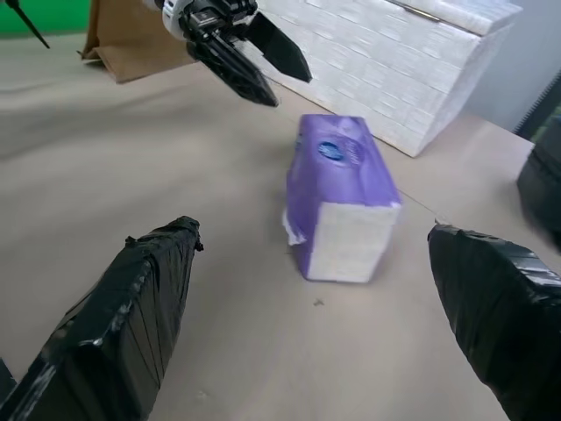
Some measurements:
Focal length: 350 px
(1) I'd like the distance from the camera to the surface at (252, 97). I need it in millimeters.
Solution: 277 millimeters
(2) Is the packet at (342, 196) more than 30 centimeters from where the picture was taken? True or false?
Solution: False
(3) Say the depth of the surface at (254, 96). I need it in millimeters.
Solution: 274 millimeters
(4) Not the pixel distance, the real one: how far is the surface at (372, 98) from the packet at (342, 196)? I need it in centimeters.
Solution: 29.2 centimeters
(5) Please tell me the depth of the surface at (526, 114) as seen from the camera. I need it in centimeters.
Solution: 83.6 centimeters
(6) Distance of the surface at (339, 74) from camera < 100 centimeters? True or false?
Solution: True
